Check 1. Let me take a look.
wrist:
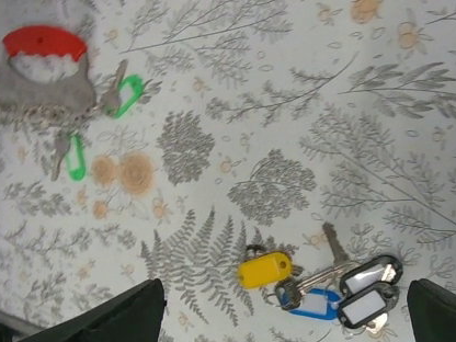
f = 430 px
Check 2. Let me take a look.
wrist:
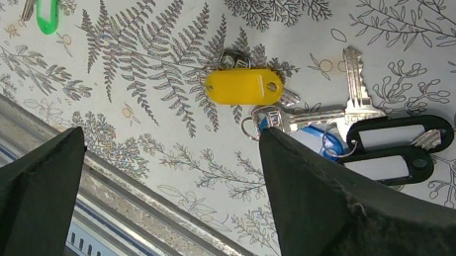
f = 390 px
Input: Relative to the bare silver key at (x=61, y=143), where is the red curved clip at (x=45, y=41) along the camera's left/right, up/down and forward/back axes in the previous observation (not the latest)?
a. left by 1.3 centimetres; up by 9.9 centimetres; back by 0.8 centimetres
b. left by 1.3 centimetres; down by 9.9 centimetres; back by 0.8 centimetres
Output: a
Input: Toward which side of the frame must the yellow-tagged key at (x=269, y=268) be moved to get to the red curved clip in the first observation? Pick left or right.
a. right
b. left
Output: b
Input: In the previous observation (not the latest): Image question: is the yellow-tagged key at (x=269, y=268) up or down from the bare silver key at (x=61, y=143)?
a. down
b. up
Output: a
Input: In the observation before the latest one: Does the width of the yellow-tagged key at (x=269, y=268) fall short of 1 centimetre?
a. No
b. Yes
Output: a
